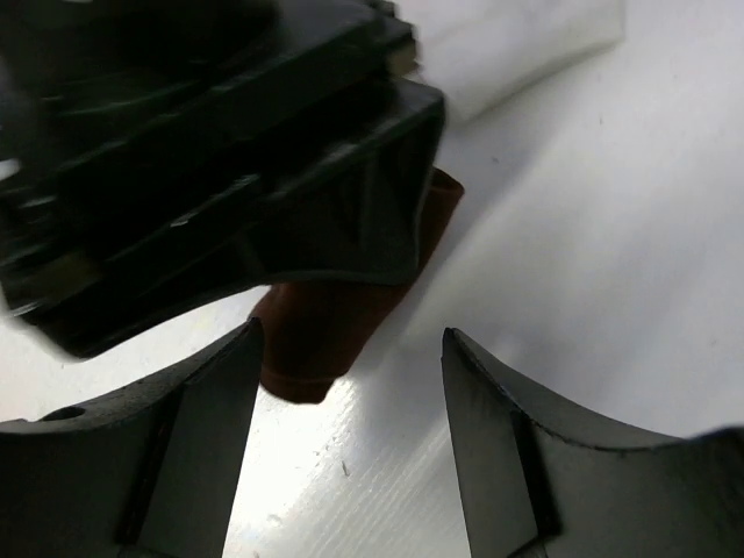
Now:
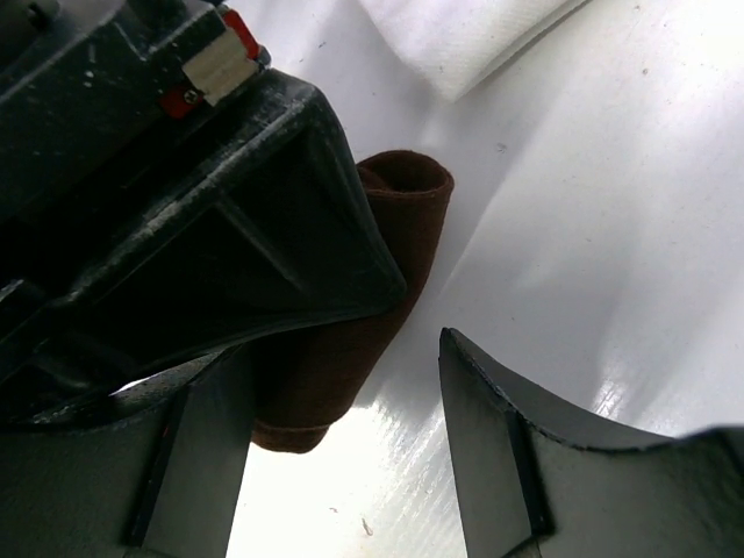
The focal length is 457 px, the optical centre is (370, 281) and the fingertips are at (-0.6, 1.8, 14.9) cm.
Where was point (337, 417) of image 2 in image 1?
[341, 372]
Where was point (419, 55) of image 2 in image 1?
[444, 81]
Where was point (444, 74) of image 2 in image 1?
[460, 98]
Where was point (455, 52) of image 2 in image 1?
[471, 83]
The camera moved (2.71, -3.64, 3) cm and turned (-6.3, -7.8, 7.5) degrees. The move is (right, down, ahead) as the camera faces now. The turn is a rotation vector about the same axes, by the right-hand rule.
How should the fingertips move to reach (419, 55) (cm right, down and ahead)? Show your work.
Match in image 1: (444, 81)
Lens distortion: small
With the camera's turn undone = (444, 81) rotated by (6.3, 7.8, -7.5) degrees = (483, -2)
Shift in x = 483 - 419 = 64 px
Pixels from centre = 483 - 370 = 113 px
Depth = (focal length · move right - pixels from centre · move ahead) / shift = (457 · 2.71 - 113 · 3) / 64 = (1238.47 - 339) / 64 = 899.47 / 64 = 14.1 cm
Right of the camera = (x - centre x) · depth / focal length = (419 - 370) · 14.1 / 457 = 1.5 cm
Down from the camera = (y - centre y) · depth / focal length = (55 - 281) · 14.1 / 457 = -7.0 cm
Offset = (right, down, depth) - fingertips = (1.5, -7.0, 14.1) - (-0.6, 1.8, 14.9) = (2.1, -8.8, -0.8) cm
Between the fingers? no
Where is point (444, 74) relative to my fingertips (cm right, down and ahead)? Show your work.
Match in image 1: (460, 98)
Lens distortion: small
With the camera's turn undone = (460, 98) rotated by (6.3, 7.8, -7.5) degrees = (503, 13)
Shift in y = 13 - 74 = -61 px
Pixels from centre = 13 - 281 = -268 px
Depth = (focal length · move down - pixels from centre · move ahead) / shift = (457 · (-3.64) - (-268) · 3) / (-61) = (-1663.48 - (-804)) / (-61) = -859.48 / (-61) = 14.1 cm
Right of the camera = (x - centre x) · depth / focal length = (444 - 370) · 14.1 / 457 = 2.3 cm
Down from the camera = (y - centre y) · depth / focal length = (74 - 281) · 14.1 / 457 = -6.4 cm
Offset = (right, down, depth) - fingertips = (2.3, -6.4, 14.1) - (-0.6, 1.8, 14.9) = (2.9, -8.2, -0.8) cm
Between the fingers? no
